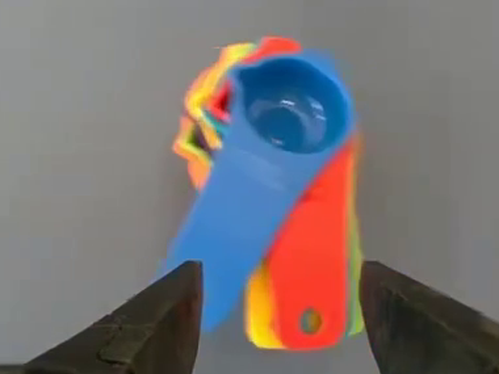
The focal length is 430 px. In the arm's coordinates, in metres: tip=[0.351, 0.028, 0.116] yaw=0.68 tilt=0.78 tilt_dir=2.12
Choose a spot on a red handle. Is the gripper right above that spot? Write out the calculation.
Red handle: pixel (313, 273)
Going straight down, the gripper lands at: (250, 319)
Offset right in the picture ≈ 0.023 m
Offset up in the picture ≈ 0.016 m
Picture right, in the arm's axes = (cos(yaw), sin(yaw)) = (cos(0.68), sin(0.68)) = (0.778, 0.629)
Picture up, in the arm's axes = (-sin(yaw), cos(yaw)) = (-0.629, 0.778)
Move = offset right × picture right + offset up × picture up = 0.023 × (0.778, 0.629) + 0.016 × (-0.629, 0.778) = (0.008, 0.027) m
Goal = tip + move = (0.351, 0.028) + (0.008, 0.027) = (0.359, 0.055) m
Distance to move = √(0.008² + 0.027²) = 0.028 m
Lined up (within 0.02 m)? 0.028 ≥ 0.02, so no
